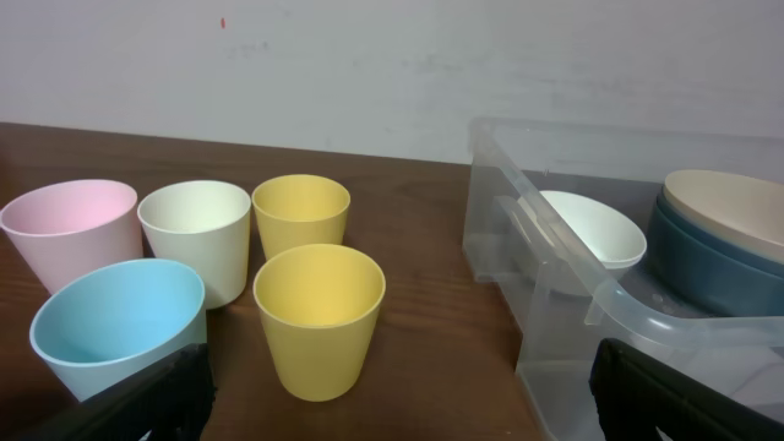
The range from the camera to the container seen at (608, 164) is 40.2 cm.
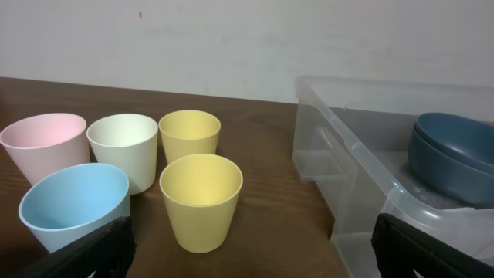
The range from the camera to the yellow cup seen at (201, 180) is 27.3 cm.
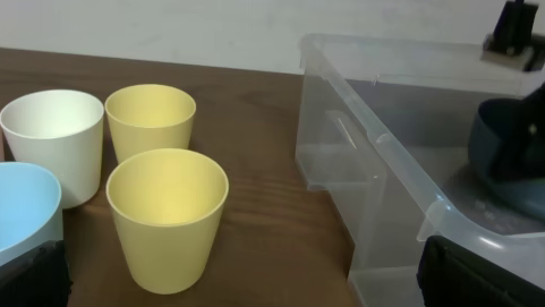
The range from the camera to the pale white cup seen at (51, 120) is 32.5 cm.
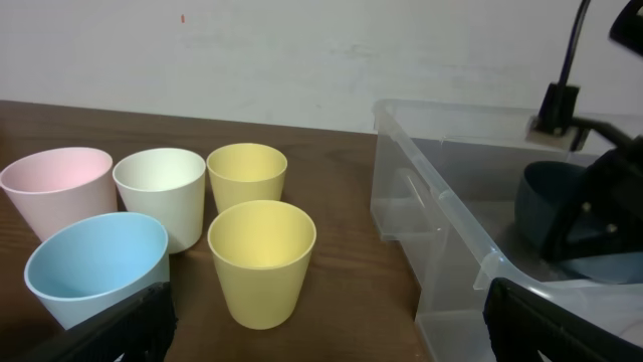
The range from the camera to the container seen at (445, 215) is 22.5 cm.
